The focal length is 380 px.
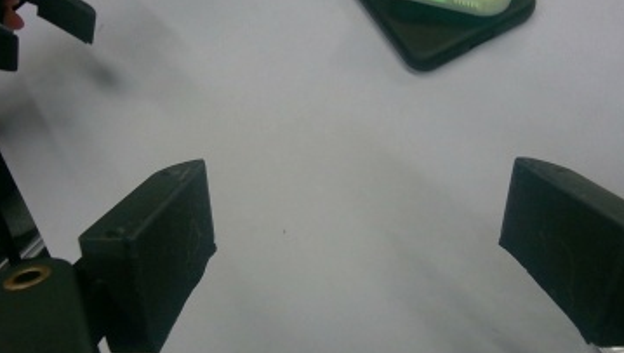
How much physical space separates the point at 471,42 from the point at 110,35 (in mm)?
311

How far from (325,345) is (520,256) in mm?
100

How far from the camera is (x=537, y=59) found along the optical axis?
0.625ft

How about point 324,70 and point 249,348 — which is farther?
point 324,70

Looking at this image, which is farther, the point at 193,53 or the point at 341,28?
the point at 193,53

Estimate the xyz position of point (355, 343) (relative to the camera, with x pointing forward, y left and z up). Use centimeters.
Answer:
(15.8, -1.9, -7.1)

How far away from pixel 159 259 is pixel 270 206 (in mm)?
133

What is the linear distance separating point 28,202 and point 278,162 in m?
0.197

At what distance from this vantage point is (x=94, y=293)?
0.067 m

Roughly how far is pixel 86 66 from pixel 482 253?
1.150 feet

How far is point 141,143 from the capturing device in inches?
10.53

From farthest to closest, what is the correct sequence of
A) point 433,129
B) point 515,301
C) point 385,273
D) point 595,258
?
point 433,129
point 385,273
point 515,301
point 595,258

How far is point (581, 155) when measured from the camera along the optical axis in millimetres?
161

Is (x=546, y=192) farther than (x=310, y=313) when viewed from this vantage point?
No

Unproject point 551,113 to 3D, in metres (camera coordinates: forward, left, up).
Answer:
(0.174, -0.114, 0.030)

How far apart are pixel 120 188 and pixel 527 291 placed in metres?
0.240

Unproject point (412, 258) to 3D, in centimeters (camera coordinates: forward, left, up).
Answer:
(16.6, -4.5, -3.7)

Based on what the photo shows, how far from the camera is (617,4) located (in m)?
0.189

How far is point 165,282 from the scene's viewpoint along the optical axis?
7.6 cm

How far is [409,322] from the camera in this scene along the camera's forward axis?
15.4 cm

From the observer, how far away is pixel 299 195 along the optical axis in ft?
0.664

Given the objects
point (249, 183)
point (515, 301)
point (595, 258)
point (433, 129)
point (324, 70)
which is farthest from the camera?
point (324, 70)

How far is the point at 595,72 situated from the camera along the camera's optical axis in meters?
0.176
